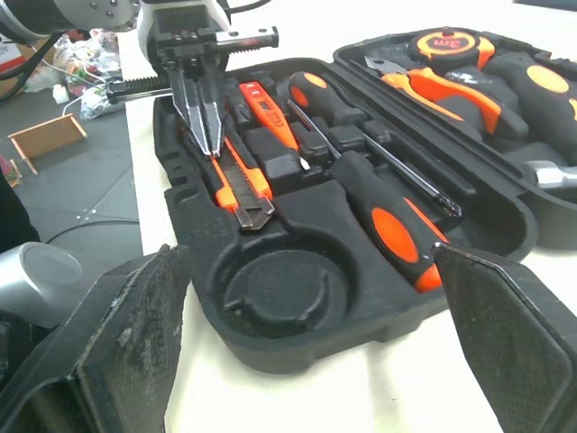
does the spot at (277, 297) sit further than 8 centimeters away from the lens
Yes.
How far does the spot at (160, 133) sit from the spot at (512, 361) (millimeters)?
Best guess: 221 millimeters.
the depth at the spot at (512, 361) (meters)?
Close to 0.07 meters.
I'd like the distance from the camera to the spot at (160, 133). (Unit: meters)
0.23 meters.
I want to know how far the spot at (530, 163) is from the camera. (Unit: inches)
Its depth is about 7 inches.
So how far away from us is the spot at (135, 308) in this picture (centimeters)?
Somewhere near 6 centimeters.
